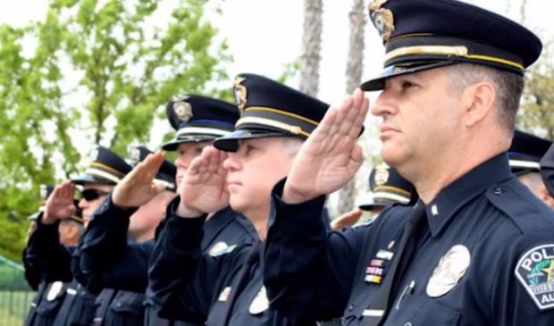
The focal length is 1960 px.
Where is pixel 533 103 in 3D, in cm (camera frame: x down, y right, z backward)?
(-100, 430, -3278)

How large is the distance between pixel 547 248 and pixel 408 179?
1.03 meters

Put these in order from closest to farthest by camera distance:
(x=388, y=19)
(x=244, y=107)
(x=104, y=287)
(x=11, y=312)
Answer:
(x=388, y=19), (x=244, y=107), (x=104, y=287), (x=11, y=312)

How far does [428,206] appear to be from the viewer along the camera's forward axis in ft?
20.7

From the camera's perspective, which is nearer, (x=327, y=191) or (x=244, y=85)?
(x=327, y=191)

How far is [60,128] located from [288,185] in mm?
28041

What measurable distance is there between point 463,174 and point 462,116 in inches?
7.2

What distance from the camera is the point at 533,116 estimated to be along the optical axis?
32208 mm

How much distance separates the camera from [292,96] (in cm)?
895

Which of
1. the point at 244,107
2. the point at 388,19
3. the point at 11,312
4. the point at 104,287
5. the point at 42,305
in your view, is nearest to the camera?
the point at 388,19

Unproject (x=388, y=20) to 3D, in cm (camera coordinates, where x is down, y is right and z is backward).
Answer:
(-49, 38, -666)

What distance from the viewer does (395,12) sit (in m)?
6.61

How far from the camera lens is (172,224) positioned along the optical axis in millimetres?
9828

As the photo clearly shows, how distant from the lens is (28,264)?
60.2 ft

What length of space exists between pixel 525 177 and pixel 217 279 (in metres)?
1.61

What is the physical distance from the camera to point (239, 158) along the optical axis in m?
8.93

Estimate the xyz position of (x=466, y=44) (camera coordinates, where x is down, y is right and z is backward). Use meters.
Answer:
(-0.38, 0.60, -6.22)

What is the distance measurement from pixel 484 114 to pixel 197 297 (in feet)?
13.1

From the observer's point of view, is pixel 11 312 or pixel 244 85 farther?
pixel 11 312

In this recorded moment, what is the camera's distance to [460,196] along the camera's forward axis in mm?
6142

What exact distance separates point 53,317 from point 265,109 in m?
9.19

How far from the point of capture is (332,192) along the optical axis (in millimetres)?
7092

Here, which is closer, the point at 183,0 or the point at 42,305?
the point at 42,305
